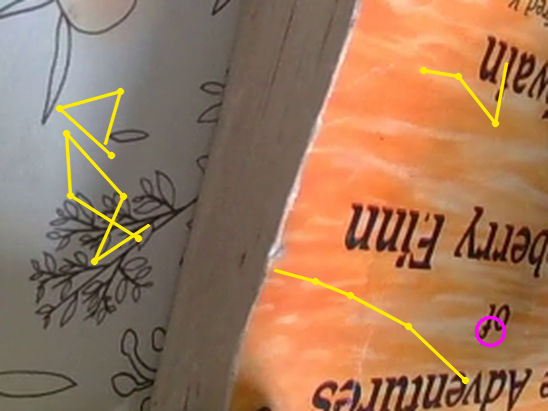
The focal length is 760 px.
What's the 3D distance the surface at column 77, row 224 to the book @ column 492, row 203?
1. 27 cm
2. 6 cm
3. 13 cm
2
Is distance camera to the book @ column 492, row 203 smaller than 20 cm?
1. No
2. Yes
2
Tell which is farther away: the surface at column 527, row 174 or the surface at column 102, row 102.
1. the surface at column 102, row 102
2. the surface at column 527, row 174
2
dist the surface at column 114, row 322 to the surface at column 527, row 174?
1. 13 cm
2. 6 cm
2
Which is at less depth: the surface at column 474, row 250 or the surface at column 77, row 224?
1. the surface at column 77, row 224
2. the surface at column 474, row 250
1
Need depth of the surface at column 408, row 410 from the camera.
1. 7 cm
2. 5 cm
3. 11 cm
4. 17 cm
3
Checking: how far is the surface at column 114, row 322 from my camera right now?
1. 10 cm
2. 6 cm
1
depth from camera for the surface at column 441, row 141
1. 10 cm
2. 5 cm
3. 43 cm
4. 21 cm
1
